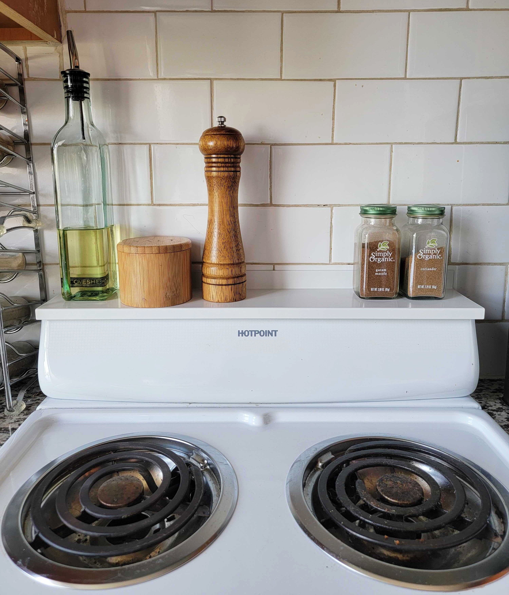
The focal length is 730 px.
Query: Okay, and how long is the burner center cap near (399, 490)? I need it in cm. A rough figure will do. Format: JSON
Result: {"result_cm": 5}
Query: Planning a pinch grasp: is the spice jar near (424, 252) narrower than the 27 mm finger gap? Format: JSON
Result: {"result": false}
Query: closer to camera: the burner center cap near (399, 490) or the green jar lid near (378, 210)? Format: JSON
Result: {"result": "burner center cap"}
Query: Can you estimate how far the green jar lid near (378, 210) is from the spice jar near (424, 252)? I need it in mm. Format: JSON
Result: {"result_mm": 74}
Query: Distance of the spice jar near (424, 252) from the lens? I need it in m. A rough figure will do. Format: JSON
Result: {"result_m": 0.85}
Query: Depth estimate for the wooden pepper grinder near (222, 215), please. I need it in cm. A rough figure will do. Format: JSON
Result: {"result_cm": 85}
